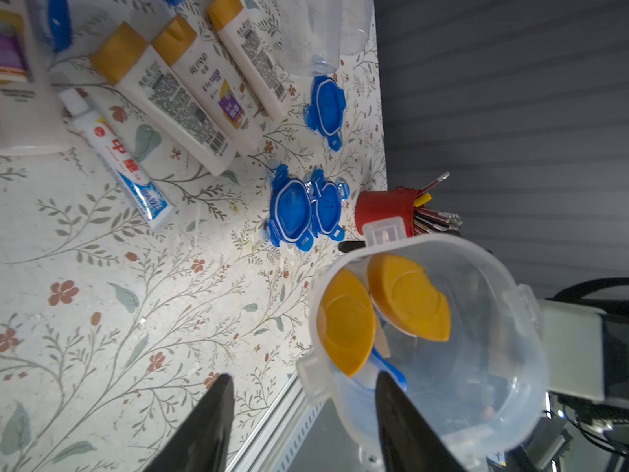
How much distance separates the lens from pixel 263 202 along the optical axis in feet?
1.089

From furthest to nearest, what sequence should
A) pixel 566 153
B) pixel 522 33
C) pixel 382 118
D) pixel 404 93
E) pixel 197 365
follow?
1. pixel 382 118
2. pixel 404 93
3. pixel 566 153
4. pixel 522 33
5. pixel 197 365

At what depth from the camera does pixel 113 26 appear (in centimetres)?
18.7

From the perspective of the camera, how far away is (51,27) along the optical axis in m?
0.151

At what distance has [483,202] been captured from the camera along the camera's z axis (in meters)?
0.648

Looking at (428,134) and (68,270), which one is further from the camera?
(428,134)

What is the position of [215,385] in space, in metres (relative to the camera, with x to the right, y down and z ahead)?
(-0.033, 0.046, 0.085)

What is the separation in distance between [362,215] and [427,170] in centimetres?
26.1

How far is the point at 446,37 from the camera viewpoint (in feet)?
1.848

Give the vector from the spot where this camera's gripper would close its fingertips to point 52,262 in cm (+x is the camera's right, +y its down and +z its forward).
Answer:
(-17.2, -3.4, 7.3)

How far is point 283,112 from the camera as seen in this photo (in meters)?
0.312

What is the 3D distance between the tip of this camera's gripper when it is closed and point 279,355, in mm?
310

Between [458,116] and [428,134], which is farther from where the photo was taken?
[428,134]

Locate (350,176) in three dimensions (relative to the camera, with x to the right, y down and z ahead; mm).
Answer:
(70, -110, 525)

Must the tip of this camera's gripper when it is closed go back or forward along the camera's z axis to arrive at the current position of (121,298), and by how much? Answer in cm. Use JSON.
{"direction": "forward", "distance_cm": 10.9}

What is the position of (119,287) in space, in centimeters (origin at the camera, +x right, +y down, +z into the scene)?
(-15.6, 3.8, 20.2)

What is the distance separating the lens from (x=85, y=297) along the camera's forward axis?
0.184 m

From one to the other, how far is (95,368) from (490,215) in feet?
2.476

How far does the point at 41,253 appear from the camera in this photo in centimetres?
16.3

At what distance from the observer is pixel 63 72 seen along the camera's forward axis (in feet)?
0.547

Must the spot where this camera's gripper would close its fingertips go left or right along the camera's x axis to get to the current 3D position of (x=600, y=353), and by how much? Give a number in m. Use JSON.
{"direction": "right", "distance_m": 0.103}

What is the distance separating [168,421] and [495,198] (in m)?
0.720

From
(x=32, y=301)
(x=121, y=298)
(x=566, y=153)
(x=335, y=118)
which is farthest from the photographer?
(x=566, y=153)

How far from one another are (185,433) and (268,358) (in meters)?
0.316

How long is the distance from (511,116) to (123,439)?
76.3 centimetres

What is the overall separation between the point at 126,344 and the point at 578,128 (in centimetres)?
76.1

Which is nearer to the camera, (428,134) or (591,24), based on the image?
(591,24)
